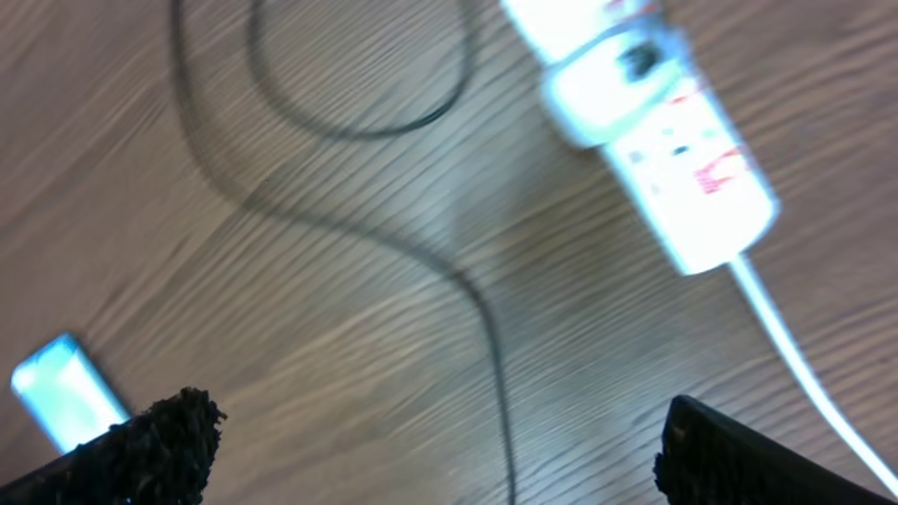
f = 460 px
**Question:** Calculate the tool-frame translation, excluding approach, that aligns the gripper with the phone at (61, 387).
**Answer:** left by 31.8 cm; down by 18.6 cm

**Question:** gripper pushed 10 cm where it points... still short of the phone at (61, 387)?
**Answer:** yes

